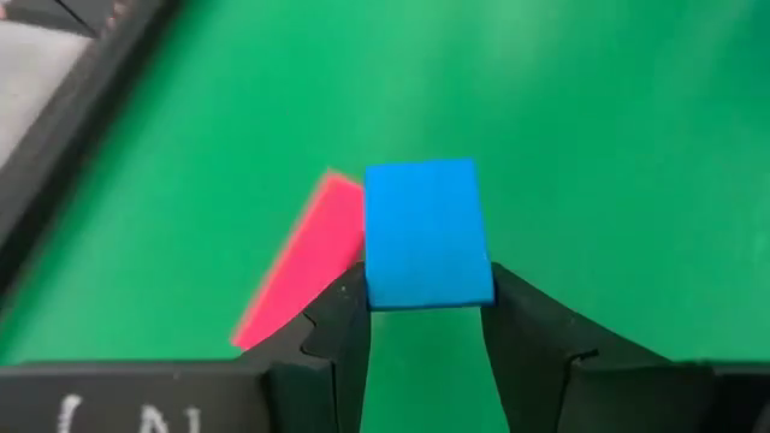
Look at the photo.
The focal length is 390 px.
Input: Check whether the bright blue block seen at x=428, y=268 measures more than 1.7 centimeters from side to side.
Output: Yes.
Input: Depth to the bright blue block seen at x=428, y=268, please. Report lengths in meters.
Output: About 0.087 meters.
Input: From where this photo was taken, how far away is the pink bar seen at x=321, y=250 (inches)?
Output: About 5.4 inches.
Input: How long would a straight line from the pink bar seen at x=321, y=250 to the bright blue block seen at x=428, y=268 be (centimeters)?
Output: About 6.0 centimeters.
